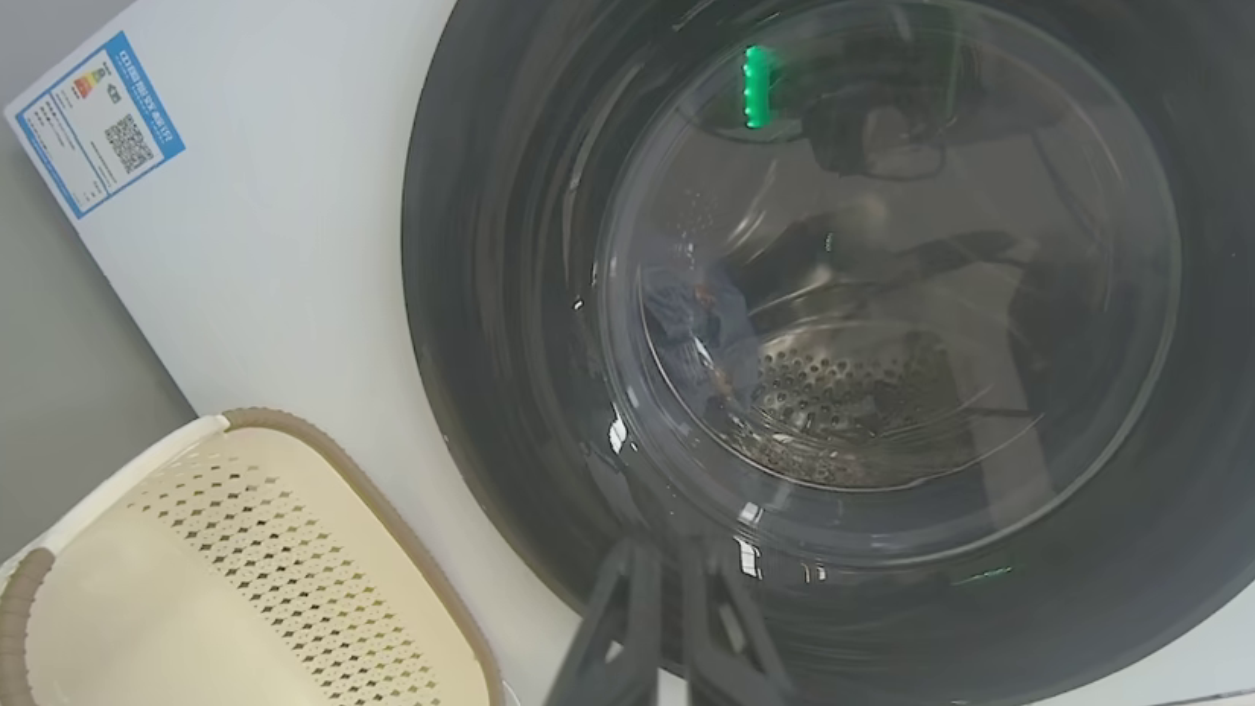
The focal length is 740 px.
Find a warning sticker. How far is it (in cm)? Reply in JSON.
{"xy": [99, 131], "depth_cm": 41.9}
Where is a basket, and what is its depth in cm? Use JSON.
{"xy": [207, 686], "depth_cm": 46.5}
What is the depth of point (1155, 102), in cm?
32.0
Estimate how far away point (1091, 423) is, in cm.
38.3
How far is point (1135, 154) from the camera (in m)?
0.337
